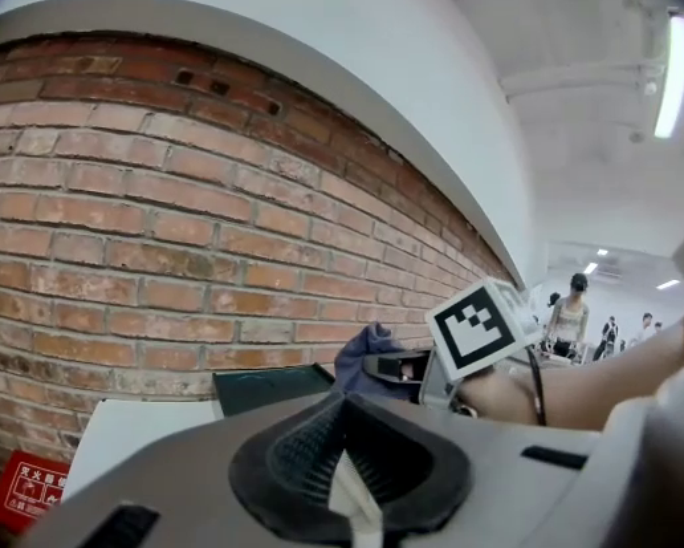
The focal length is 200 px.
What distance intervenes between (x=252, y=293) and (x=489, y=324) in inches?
15.14

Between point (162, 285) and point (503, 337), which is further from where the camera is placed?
point (162, 285)

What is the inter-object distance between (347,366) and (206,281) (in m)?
0.291

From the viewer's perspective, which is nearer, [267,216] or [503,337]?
[503,337]

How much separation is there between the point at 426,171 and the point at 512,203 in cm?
98.8

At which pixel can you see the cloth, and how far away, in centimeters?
(350, 361), 26.5 centimeters

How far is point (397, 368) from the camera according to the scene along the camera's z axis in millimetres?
204

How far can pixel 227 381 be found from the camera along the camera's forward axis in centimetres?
31.8

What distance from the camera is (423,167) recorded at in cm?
55.9

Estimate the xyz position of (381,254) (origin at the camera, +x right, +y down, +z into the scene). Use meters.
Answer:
(0.113, -0.059, 0.576)

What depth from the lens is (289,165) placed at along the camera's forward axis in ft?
1.300

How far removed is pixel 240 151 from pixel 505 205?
4.205ft

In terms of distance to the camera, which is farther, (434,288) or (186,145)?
(434,288)

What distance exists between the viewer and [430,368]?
0.161 metres

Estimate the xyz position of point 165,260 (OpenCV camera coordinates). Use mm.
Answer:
(-305, -29, 282)

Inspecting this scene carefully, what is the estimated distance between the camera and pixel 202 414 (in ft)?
0.941

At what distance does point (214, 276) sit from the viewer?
1.097ft

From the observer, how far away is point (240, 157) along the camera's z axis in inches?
13.32
